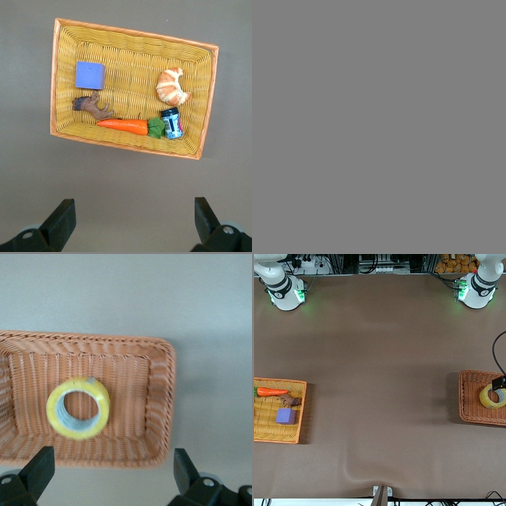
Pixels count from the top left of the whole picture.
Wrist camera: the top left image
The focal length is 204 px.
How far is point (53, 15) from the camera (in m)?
0.537
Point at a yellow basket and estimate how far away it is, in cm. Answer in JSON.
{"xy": [132, 63], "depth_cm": 55.1}
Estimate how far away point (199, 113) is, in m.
0.544
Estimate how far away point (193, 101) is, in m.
0.557
